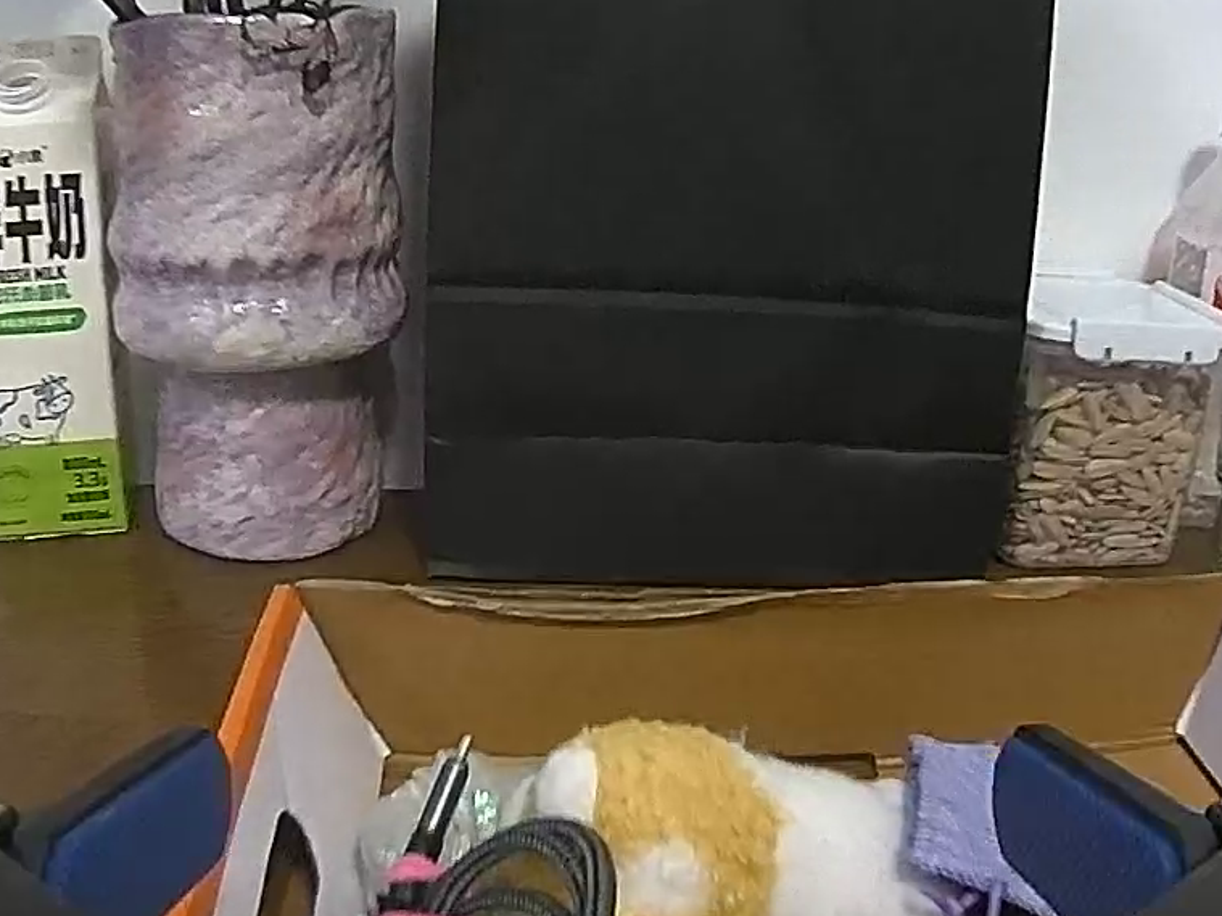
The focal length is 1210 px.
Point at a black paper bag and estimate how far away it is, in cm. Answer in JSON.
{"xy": [738, 202], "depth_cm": 48.2}
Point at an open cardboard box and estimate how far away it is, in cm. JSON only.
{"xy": [754, 652], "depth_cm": 37.7}
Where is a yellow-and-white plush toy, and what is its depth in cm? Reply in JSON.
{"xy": [722, 878], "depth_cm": 25.2}
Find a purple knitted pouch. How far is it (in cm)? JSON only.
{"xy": [947, 813], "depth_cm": 27.8}
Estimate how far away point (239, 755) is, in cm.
27.3
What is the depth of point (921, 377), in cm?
50.3
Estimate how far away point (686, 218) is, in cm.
48.4
